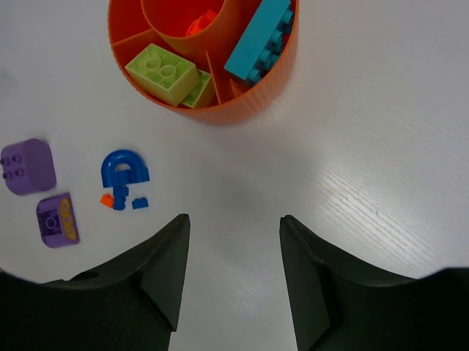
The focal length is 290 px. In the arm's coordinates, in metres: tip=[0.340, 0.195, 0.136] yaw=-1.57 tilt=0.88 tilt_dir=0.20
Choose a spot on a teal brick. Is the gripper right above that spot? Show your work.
Teal brick: pixel (260, 41)
Where the gripper would land: (269, 200)
Gap right in the picture ≈ 0.005 m, after correcting for the viewing angle (in raw pixels, the point is left of the landing spot)
Gap up in the picture ≈ 0.120 m
Picture right, in the arm's axes = (cos(yaw), sin(yaw)) = (cos(-1.57), sin(-1.57)) = (0.001, -1.000)
Picture up, in the arm's axes = (-sin(yaw), cos(yaw)) = (1.000, 0.001)
Move = gap right · picture right + gap up · picture up = 0.005 · (0.001, -1.000) + 0.120 · (1.000, 0.001) = (0.120, -0.005) m
Target = tip + move = (0.340, 0.195) + (0.120, -0.005) = (0.460, 0.190) m
Distance to move = √(0.120² + (-0.005)²) = 0.120 m
Lined up (within 0.02 m)? 0.120 ≥ 0.02, so no
